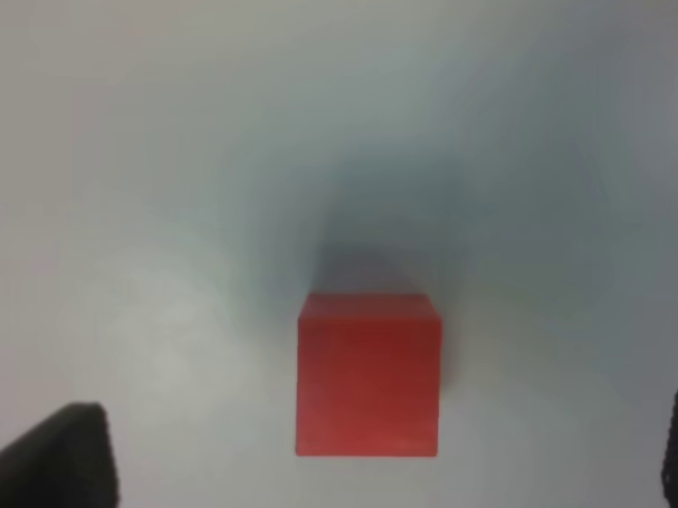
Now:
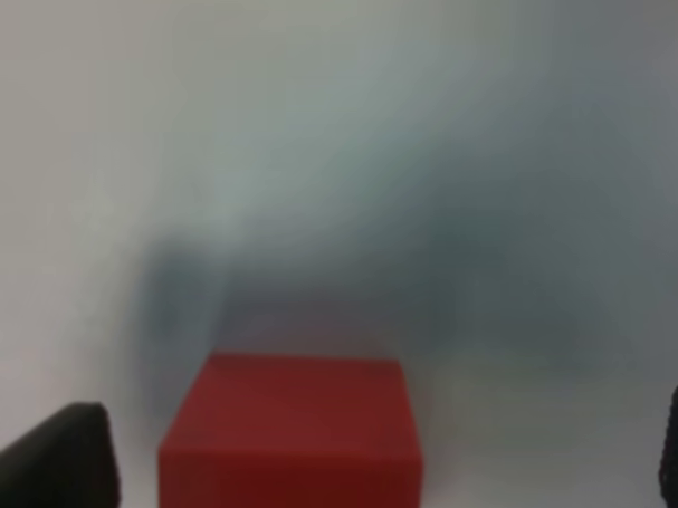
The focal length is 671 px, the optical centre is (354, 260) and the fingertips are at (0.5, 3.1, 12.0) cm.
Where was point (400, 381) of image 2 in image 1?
[425, 303]
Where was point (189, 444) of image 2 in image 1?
[313, 315]
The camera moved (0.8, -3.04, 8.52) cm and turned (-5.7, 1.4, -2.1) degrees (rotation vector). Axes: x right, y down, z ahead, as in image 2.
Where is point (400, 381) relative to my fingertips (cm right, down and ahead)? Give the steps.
Match in image 1: (425, 303)
Lens distortion: small
Without the rotation = (425, 303) rotated by (5.7, -1.4, 2.1) degrees = (408, 238)
Disparity in y = 238 - 381 = -143 px
Pixels from centre = 238 - 260 = -22 px
Depth = (focal length * move down - pixels from centre * move ahead) / disparity = (671 * (-3.04) - (-22) * 8.52) / (-143) = (-2039.84 - (-187.44)) / (-143) = -1852.4 / (-143) = 13.0 cm
Right of the camera = (x - centre x) * depth / focal length = (400 - 354) * 13.0 / 671 = 0.9 cm
Down from the camera = (y - centre y) * depth / focal length = (381 - 260) * 13.0 / 671 = 2.3 cm
From the fingertips = (right, down, depth) - fingertips = (0.9, 2.3, 13.0) - (0.5, 3.1, 12.0) = (0.4, -0.8, 1.0) cm
Is that point where the fingertips would close? maybe
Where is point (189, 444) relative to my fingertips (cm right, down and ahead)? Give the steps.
Match in image 1: (313, 315)
Lens distortion: small
Without the rotation = (313, 315) rotated by (5.7, -1.4, 2.1) degrees = (296, 246)
Disparity in y = 246 - 444 = -198 px
Pixels from centre = 246 - 260 = -14 px
Depth = (focal length * move down - pixels from centre * move ahead) / disparity = (671 * (-3.04) - (-14) * 8.52) / (-198) = (-2039.84 - (-119.28)) / (-198) = -1920.56 / (-198) = 9.7 cm
Right of the camera = (x - centre x) * depth / focal length = (189 - 354) * 9.7 / 671 = -2.4 cm
Down from the camera = (y - centre y) * depth / focal length = (444 - 260) * 9.7 / 671 = 2.7 cm
From the fingertips = (right, down, depth) - fingertips = (-2.4, 2.7, 9.7) - (0.5, 3.1, 12.0) = (-2.9, -0.4, -2.3) cm
Is that point where the fingertips would close? maybe
